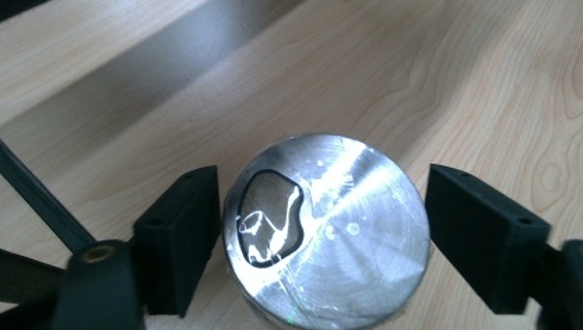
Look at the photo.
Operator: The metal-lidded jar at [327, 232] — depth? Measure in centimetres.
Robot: 8.1 centimetres, roughly.
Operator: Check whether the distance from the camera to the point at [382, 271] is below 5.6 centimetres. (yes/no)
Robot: No.
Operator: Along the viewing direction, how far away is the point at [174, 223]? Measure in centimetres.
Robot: 6.6 centimetres, roughly.
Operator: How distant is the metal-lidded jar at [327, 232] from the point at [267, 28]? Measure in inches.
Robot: They're about 16.2 inches apart.
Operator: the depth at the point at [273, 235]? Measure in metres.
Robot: That's 0.081 metres.
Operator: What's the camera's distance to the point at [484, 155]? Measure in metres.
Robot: It's 0.325 metres away.
